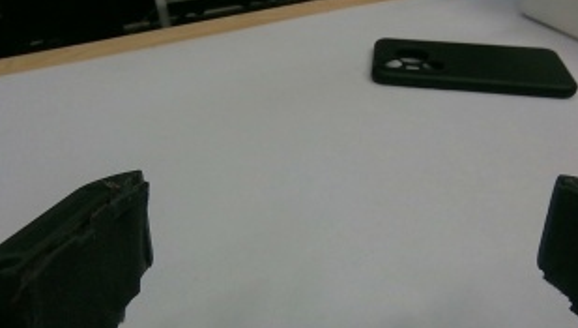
**Question:** Compute the depth of the point at column 481, row 45 in camera coordinates. No need to be exact. Write numbers in words.
**Answer:** three hundred sixty-eight millimetres

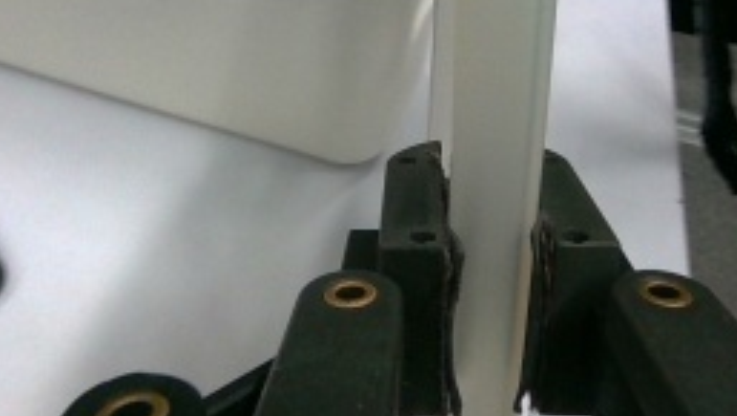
**Question:** Compute the depth of the point at column 325, row 73 in camera coordinates. No need to be exact. Write numbers in words.
**Answer:** two hundred twenty-one millimetres

